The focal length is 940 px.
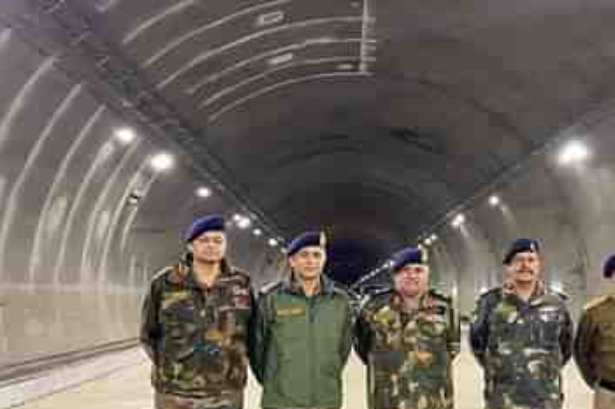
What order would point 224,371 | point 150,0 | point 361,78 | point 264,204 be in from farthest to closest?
point 264,204 > point 361,78 > point 150,0 > point 224,371

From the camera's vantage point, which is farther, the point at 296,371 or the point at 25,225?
the point at 25,225

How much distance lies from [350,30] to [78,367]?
6624mm

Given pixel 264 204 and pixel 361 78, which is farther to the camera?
pixel 264 204

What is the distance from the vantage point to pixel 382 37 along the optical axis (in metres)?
15.1

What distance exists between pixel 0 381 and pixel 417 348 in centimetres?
835

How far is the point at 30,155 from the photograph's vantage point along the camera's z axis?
13.7 m

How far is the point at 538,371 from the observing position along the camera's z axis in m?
4.86

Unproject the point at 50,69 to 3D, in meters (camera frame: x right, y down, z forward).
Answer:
(-3.16, -1.67, 12.01)

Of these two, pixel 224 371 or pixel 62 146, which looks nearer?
pixel 224 371

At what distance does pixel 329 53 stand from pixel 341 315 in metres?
11.6

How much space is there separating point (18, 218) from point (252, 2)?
4.80 m

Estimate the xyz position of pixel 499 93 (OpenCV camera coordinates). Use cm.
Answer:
(327, -188, 1587)

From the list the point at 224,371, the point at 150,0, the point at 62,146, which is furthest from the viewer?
the point at 62,146

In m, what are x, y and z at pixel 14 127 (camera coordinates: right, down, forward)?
(-3.77, -1.00, 12.63)

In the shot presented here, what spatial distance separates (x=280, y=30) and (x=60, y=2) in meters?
4.99

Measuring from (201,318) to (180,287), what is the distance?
207 mm

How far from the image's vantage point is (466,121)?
1870cm

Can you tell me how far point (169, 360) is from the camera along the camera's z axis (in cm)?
480

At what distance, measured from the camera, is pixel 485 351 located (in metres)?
5.09

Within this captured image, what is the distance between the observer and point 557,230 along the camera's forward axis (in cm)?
2049

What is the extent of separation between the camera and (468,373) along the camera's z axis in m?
16.1

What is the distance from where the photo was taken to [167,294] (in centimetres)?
490
